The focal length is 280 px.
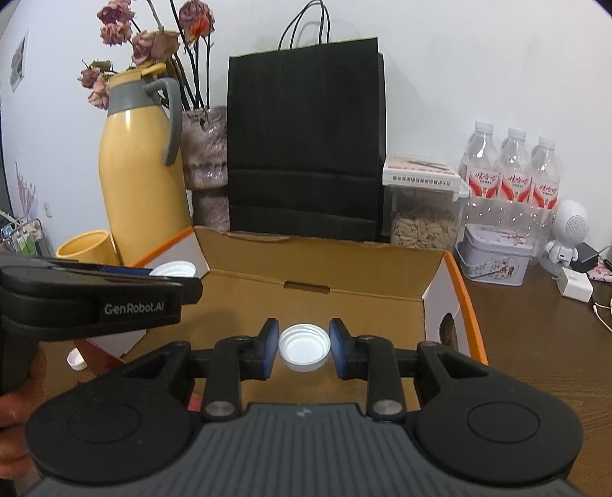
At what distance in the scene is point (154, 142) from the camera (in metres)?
0.336

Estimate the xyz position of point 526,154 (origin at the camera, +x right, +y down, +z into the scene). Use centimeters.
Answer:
(36.8, -16.9, 34.6)

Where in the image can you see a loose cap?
(75, 360)

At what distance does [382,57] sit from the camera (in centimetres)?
32.4

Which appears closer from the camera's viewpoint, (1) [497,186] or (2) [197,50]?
(2) [197,50]

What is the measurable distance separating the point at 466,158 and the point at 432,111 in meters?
0.098

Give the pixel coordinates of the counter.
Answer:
[536,324]

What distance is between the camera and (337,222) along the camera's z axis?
1.388ft

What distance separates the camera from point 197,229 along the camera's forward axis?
368 millimetres

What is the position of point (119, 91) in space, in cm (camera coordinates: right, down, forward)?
(-26.7, -23.8, 29.5)

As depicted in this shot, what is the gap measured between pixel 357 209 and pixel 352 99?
0.157 meters

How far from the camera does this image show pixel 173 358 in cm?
7.6

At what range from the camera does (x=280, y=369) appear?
243 mm

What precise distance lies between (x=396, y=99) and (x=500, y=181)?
218mm

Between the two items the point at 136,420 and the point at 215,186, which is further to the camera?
the point at 215,186

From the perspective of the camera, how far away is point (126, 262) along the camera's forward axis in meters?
0.380

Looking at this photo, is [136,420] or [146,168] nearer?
[136,420]

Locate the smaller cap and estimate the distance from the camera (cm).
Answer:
(304, 346), 12.8 cm

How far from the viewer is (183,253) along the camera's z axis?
346 mm

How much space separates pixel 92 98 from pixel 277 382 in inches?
20.81
